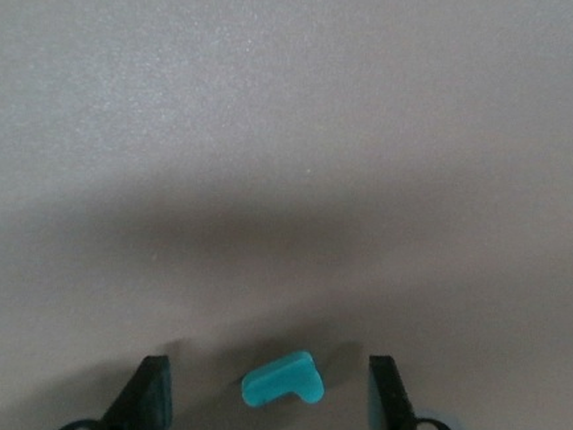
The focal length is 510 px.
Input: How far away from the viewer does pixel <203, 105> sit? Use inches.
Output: 6.6 in
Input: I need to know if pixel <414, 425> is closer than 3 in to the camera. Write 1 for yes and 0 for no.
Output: 0
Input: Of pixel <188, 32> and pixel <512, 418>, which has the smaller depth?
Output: Pixel <188, 32>
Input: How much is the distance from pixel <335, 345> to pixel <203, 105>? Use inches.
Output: 3.7 in
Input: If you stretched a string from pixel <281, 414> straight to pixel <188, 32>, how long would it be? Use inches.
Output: 5.3 in
